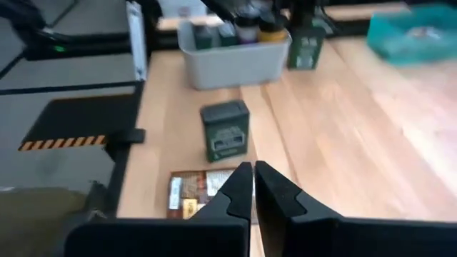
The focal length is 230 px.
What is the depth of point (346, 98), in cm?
41.3
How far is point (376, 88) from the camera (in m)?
0.434
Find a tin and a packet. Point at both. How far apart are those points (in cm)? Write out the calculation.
Tin: pixel (225, 131), depth ≈ 28.7 cm
Packet: pixel (193, 193), depth ≈ 27.6 cm
Difference across the image ≈ 8.3 cm
Depth difference = 28.7 - 27.6 = 1.1 cm
Distance = sqrt(difference across the image^2 + depth difference^2) = sqrt(8.3^2 + 1.1^2) = 8.4 cm
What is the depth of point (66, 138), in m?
1.409
